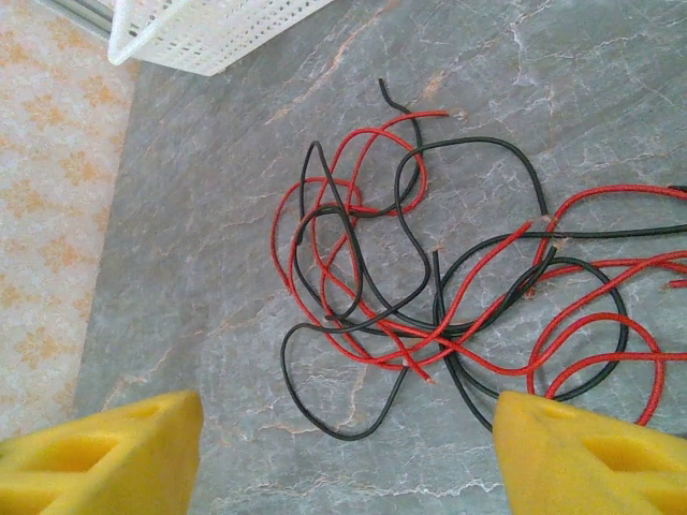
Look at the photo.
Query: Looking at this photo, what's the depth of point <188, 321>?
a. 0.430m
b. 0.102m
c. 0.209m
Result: a
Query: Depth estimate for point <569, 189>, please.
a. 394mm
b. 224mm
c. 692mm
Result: b
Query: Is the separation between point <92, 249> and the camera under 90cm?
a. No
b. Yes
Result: b
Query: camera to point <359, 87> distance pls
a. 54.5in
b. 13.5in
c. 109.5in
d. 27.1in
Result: b
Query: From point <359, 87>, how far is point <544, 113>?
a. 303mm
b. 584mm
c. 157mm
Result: c
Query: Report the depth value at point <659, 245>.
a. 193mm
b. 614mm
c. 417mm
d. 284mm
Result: a
